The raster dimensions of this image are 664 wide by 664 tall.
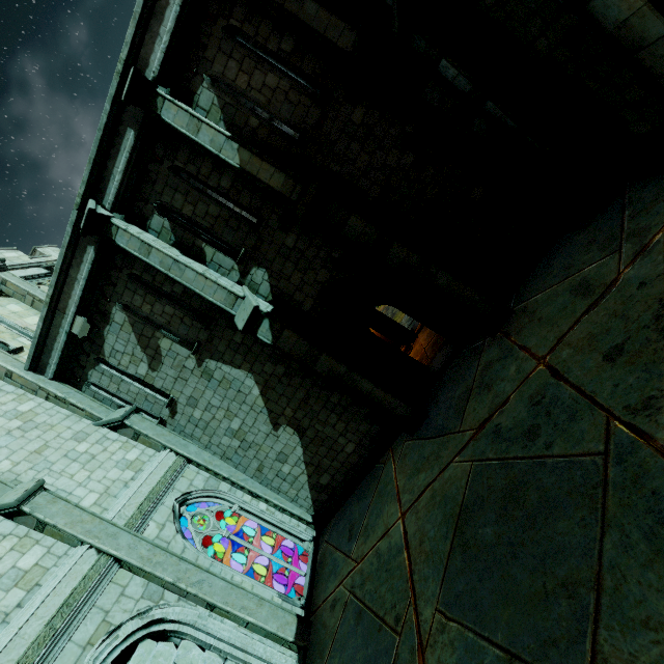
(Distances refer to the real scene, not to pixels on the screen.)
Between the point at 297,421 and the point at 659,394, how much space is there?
802 cm

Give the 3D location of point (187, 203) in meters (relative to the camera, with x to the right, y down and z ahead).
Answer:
(-3.71, -3.28, 8.51)

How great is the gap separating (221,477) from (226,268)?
6.46 m

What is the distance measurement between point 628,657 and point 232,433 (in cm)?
939

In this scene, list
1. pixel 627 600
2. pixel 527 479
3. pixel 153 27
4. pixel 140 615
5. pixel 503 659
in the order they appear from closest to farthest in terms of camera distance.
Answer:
pixel 627 600 < pixel 503 659 < pixel 527 479 < pixel 140 615 < pixel 153 27

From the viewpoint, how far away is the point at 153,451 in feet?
33.3

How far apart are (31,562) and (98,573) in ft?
4.22

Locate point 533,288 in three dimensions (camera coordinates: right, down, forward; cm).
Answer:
(442, -94, 727)

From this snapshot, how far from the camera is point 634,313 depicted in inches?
186

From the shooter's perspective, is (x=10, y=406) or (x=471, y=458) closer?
(x=471, y=458)

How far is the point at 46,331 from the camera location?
31.5 ft

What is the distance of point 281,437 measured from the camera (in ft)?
33.3

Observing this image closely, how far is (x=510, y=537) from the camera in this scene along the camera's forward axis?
4562mm

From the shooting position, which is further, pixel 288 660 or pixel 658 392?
pixel 288 660

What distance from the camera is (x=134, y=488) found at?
869 cm

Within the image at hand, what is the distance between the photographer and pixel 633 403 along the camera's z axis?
4.06 meters

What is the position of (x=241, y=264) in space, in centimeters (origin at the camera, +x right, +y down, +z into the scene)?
(-241, -181, 883)

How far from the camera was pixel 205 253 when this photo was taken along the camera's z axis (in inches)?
349

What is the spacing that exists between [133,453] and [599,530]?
35.5 ft

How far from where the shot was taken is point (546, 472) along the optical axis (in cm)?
462

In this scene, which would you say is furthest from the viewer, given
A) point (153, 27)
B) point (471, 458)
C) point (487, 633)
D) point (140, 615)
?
point (153, 27)

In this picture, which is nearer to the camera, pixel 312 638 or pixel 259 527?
pixel 312 638

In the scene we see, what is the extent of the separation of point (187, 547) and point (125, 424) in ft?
13.3
